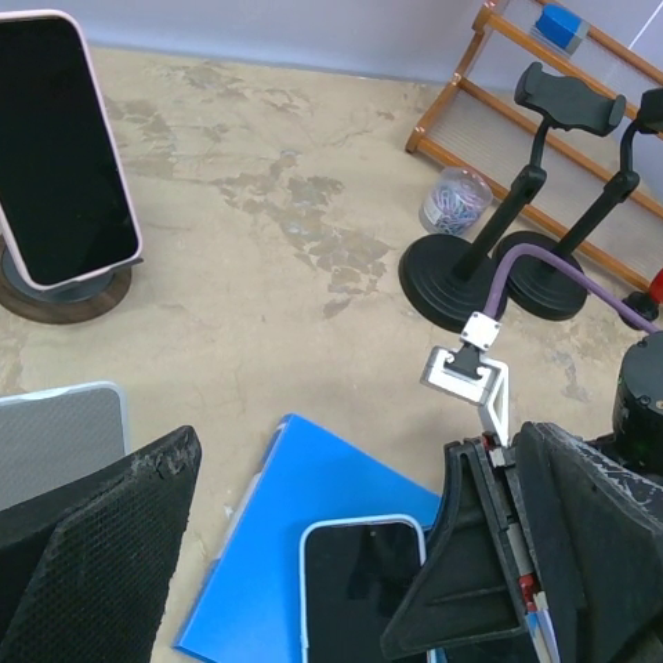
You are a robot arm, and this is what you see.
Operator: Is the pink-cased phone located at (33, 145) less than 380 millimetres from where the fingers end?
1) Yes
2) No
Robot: 1
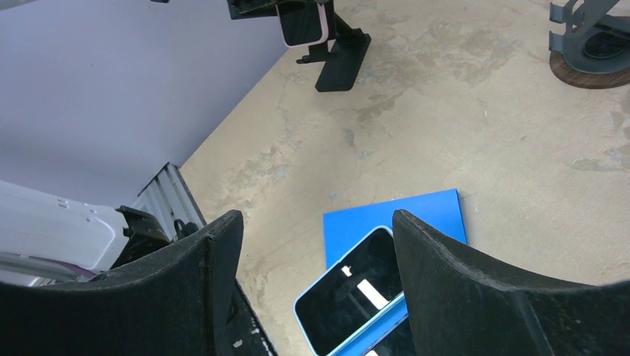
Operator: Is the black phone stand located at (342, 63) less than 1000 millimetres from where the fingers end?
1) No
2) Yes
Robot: 2
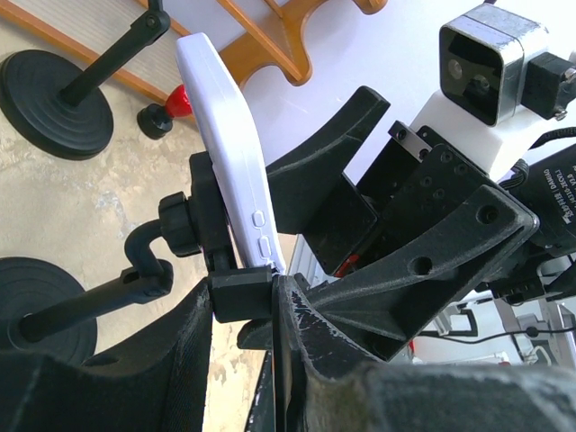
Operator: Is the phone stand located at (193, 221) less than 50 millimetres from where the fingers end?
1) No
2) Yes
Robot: 2
